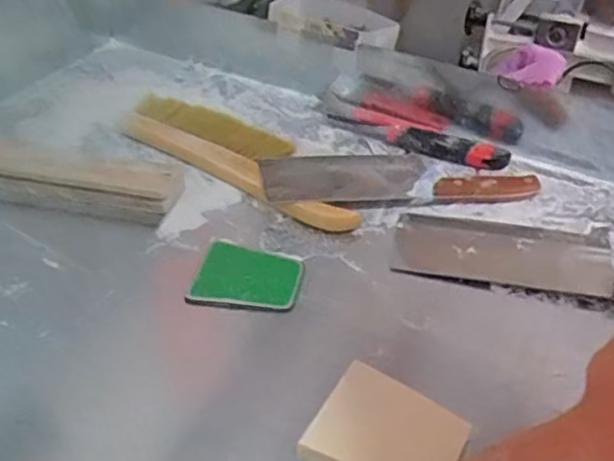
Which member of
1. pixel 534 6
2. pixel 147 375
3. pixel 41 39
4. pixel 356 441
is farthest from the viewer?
pixel 534 6

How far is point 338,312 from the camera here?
1.897 ft

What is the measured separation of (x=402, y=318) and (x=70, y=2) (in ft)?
2.174

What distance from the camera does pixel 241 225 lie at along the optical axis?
670 millimetres

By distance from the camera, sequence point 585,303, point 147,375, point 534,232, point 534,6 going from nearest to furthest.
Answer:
point 147,375
point 585,303
point 534,232
point 534,6

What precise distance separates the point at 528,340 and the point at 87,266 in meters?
0.408

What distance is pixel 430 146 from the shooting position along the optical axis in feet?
2.589

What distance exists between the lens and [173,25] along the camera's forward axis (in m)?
0.966

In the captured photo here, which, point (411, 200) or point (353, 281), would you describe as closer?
point (353, 281)

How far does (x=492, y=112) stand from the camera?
2.688 feet

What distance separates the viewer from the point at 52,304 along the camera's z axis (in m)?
0.571

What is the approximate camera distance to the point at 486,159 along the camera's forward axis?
77.0 centimetres

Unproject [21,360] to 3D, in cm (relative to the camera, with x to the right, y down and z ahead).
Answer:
(-23.2, 10.6, 52.3)

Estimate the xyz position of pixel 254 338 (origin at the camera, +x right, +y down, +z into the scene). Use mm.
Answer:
(-45, 92, 552)

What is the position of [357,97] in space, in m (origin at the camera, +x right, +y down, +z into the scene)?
(0.068, -0.179, 0.868)

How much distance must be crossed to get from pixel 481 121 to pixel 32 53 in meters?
0.619

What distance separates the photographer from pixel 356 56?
0.869m

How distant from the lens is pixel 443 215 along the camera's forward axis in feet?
2.275

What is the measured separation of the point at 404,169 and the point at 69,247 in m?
0.366

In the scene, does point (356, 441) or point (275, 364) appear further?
point (275, 364)

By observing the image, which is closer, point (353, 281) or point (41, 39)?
point (353, 281)

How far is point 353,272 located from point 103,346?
236mm

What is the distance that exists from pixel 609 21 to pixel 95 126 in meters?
1.178
